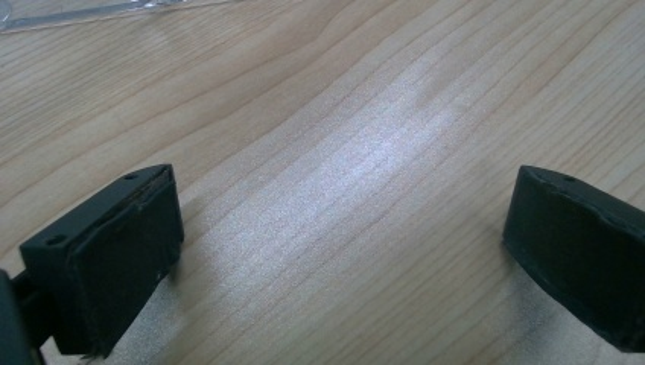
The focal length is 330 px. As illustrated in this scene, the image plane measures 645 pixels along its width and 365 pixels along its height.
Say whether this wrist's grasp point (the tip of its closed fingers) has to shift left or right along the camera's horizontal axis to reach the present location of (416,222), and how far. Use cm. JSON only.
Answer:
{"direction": "right", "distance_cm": 2.4}

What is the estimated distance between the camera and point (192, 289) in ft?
0.300

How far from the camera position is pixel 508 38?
12.9cm

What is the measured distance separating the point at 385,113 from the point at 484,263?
57 mm

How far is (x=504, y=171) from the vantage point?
0.107 m

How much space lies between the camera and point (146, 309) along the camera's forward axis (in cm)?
9.0

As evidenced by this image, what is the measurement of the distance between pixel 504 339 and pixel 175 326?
0.290ft

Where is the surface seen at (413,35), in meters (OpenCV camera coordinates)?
(0.035, -0.057, 0.128)

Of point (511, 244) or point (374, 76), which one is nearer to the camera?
point (511, 244)

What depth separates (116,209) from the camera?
64 mm

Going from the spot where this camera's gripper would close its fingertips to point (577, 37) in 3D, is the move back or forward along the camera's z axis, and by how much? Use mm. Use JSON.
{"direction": "forward", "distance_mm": 22}

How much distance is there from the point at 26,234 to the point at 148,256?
0.054 metres

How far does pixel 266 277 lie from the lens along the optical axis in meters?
0.093

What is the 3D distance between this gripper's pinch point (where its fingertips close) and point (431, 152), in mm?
32

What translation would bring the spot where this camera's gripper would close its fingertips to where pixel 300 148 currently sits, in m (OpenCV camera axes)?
(-0.012, -0.007, 0.001)

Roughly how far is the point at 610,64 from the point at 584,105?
0.080ft

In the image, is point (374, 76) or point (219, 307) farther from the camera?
point (374, 76)

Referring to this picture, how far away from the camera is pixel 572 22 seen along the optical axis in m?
0.133

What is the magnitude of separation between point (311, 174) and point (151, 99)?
0.205 feet

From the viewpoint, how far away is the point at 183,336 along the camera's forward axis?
0.285 ft

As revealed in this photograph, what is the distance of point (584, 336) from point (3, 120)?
190mm

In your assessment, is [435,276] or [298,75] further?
[298,75]

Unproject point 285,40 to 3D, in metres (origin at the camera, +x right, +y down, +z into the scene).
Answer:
(-0.014, -0.054, 0.126)

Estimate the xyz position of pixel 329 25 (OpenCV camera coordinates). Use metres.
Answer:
(0.003, -0.062, 0.129)

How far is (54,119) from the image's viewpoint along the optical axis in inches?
4.36
